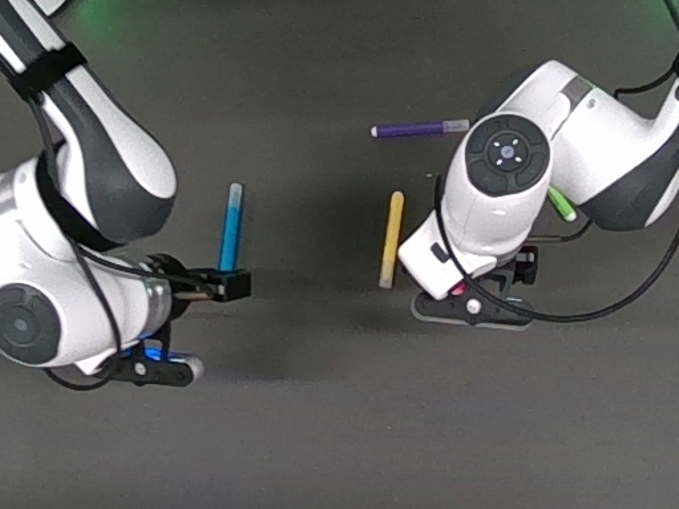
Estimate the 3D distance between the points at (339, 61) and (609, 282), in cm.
47.6
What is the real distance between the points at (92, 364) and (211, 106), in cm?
48.7
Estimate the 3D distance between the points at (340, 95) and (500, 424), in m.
0.499
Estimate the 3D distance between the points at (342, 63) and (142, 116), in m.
0.287
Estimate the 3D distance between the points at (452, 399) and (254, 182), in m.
0.389
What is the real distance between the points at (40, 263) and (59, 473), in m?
0.421
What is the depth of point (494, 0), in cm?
124.1
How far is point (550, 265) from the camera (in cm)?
110.3
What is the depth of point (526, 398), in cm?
105.0
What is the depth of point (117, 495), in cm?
102.9
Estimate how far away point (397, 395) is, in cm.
105.5
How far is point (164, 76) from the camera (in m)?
1.226
